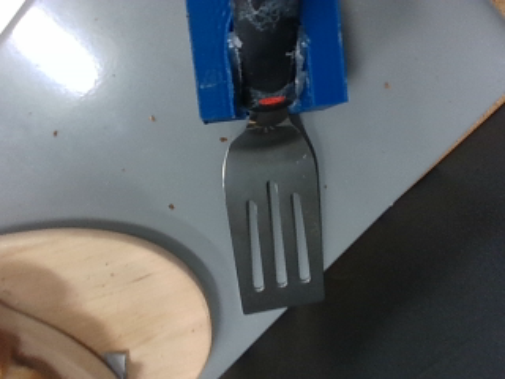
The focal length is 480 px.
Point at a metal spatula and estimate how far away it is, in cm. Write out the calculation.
Location: (270, 165)
Endpoints: (227, 157), (312, 152)
Apparent span = sqrt((312 - 227)**2 + (157 - 152)**2) = 85 px
Physical span ~ 3.7 cm
Distance = focal length * physical span / apparent span = 480 * 3.7 / 85 = 20.9 cm
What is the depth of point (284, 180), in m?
0.22
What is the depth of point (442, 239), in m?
0.42
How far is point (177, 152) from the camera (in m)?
0.21
